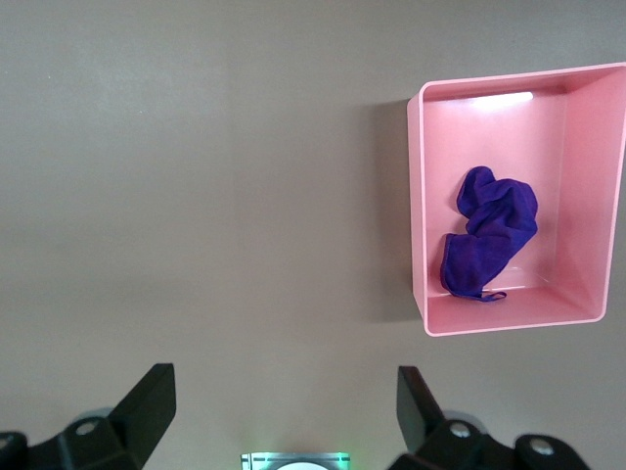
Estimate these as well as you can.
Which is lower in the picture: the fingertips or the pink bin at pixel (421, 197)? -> In the picture, the fingertips appear lower than the pink bin at pixel (421, 197).
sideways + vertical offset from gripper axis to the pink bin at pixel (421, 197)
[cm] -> It's 14.4 centimeters to the right and 7.2 centimeters up.
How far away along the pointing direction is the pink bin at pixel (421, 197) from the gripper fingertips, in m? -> It's 0.313 meters.
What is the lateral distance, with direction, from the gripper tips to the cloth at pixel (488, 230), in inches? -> It's 10.1 inches to the right.
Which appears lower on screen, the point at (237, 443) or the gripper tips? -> The point at (237, 443) is lower in the photo.
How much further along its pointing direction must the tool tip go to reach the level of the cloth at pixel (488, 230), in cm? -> 36.5 centimeters ahead.
